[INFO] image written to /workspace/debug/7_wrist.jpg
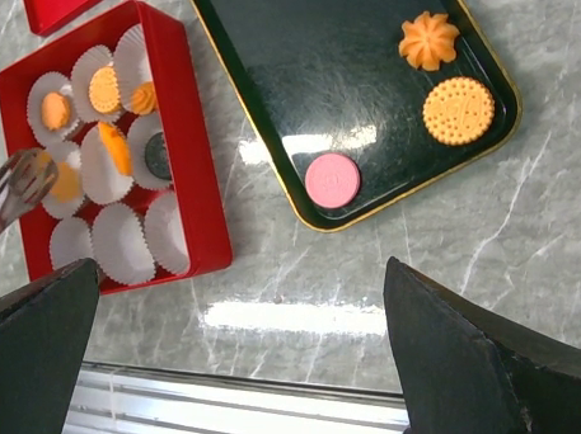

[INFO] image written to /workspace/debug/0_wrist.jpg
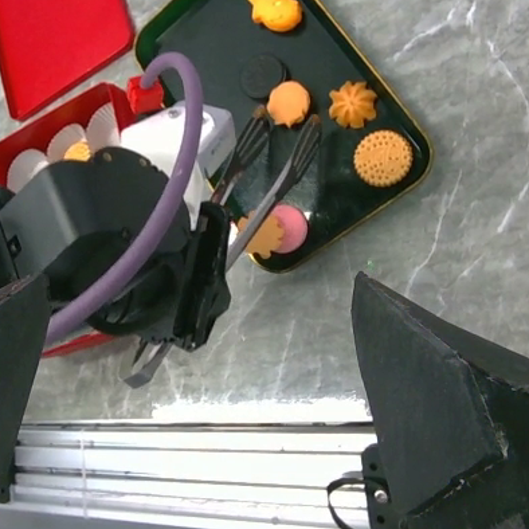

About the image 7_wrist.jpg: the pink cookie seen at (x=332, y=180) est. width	0.046 m.
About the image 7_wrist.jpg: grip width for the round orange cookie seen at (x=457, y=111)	0.048 m.
